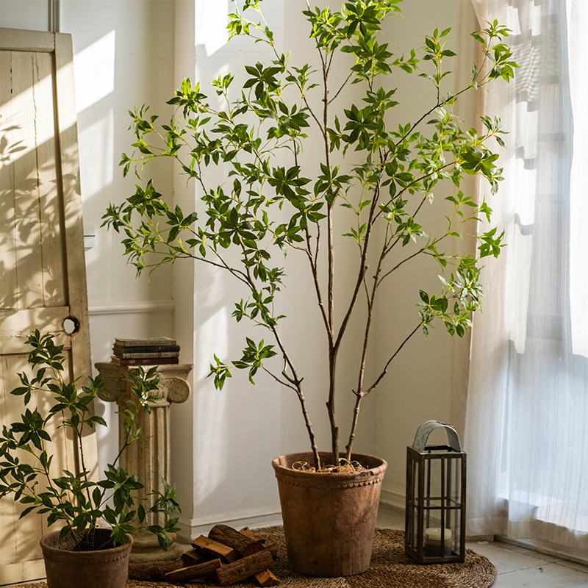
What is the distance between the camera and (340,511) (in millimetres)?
2875

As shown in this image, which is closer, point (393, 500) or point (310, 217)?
point (310, 217)

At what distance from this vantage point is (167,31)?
3.49m

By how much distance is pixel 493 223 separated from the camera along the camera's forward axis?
10.9 ft

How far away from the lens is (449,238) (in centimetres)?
358

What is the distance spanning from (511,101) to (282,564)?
2.06 metres

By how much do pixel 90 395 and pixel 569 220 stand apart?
1.93 m

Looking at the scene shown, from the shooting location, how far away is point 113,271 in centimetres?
339

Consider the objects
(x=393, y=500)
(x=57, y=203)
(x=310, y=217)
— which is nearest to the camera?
(x=310, y=217)

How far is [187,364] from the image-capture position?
3188 millimetres

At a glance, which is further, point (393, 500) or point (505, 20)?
point (393, 500)

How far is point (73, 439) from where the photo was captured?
3045 mm

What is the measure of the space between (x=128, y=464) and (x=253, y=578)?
0.66 meters

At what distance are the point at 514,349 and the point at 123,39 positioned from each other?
210 cm

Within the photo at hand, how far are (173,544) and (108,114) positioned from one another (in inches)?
70.3

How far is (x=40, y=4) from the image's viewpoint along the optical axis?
10.3ft

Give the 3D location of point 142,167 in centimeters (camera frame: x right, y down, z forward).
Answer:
(-65, -54, 344)

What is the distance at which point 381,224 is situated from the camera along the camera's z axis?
4082 mm

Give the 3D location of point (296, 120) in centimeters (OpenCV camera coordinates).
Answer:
(1, -57, 262)

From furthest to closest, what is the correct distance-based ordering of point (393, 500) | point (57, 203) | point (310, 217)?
point (393, 500) → point (57, 203) → point (310, 217)

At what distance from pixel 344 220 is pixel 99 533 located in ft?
6.62

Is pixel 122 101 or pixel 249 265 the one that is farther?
pixel 122 101

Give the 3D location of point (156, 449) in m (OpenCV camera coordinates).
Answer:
(-0.54, 0.61, 3.14)
